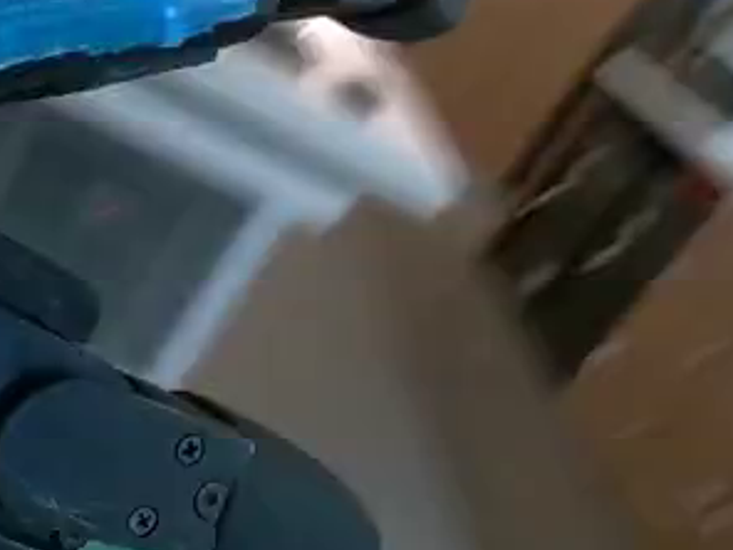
The estimated depth of point (588, 367) from the camera is 2.86 metres.
The distance from the camera to point (642, 169) minus the distance to point (528, 521) comes out to 0.85 metres.
Between point (491, 509) and point (610, 169), the lens is nearest to point (491, 509).
The distance from the camera to point (347, 169) is 1.27 metres.
In the real scene, point (528, 521) and point (610, 169) are separated by 1.41 metres, point to point.
The picture puts point (546, 494) at a depth of 2.47 metres.
The direct distance between point (347, 169) and point (491, 509) works out to 1.21 metres.
distance from point (588, 367) to point (546, 494) is roughly 0.51 metres
